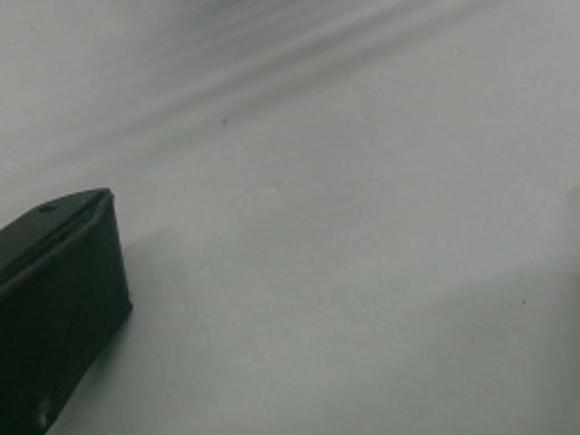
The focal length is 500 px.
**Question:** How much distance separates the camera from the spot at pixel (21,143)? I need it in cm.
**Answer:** 11.6 cm, roughly.

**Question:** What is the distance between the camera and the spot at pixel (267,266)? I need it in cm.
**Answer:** It's 10.2 cm away.

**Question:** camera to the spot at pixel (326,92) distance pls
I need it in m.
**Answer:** It's roughly 0.116 m from the lens.

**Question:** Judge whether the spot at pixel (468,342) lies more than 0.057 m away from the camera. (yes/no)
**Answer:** Yes.

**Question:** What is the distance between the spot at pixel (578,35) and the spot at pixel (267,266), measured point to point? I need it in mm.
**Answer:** Looks like 96 mm.

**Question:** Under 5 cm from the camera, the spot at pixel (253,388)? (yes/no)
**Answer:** No.

